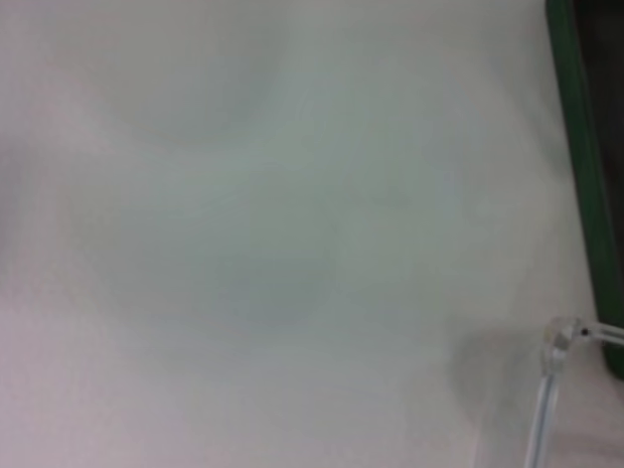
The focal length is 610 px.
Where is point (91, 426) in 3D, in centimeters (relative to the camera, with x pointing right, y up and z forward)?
(-7.5, -6.5, 20.9)

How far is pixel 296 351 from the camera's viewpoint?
0.22 meters

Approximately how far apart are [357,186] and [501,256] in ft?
0.20

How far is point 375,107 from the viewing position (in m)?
0.25

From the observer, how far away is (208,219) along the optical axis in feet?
0.76

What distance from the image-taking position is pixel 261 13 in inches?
10.03

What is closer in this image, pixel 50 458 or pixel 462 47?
pixel 50 458

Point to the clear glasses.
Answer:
(563, 339)

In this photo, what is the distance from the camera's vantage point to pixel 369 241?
23.4 cm

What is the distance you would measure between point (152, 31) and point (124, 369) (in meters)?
0.13

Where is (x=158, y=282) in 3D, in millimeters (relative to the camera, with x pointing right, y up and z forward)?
(-56, -18, 223)

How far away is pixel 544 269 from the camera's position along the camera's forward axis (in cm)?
23.8

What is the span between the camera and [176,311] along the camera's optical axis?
0.22 meters

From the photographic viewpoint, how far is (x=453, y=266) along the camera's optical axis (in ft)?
0.77

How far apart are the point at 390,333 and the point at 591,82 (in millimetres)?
138
